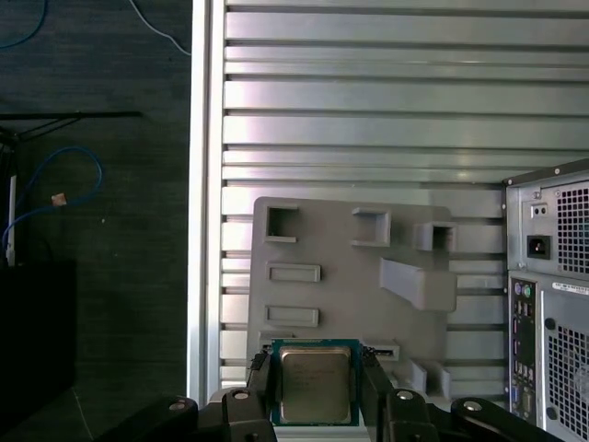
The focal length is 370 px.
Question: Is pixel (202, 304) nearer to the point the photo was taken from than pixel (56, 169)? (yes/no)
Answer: yes

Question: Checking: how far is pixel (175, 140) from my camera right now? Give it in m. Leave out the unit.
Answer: 1.259

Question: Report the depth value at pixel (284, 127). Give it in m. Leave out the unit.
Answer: 0.409

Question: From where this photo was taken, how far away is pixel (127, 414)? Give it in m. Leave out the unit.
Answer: 1.228

